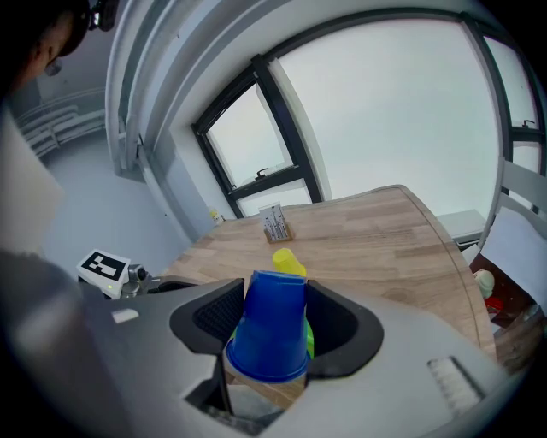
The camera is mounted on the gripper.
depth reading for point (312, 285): 3.3 inches
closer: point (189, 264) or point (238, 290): Point (238, 290)
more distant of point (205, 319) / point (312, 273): Point (312, 273)
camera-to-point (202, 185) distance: 45.1 inches
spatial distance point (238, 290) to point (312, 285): 2.1 inches
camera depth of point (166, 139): 37.9 inches
